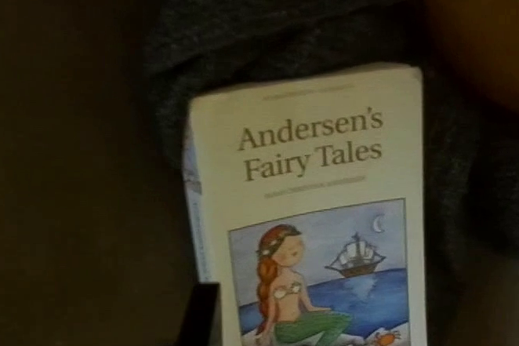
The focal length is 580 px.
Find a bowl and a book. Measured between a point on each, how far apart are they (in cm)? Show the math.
Bowl: at (484, 37), depth ~ 30.0 cm
Book: at (315, 171), depth ~ 31.4 cm
Difference in the image plane ~ 11.1 cm
Depth difference = 31.4 - 30.0 = 1.4 cm
Total distance = sqrt(difference in the image plane**2 + depth difference**2) = sqrt(11.1**2 + 1.4**2) = 11.2 cm
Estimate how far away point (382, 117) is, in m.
0.310
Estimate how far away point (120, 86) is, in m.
0.302
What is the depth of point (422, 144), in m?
0.329
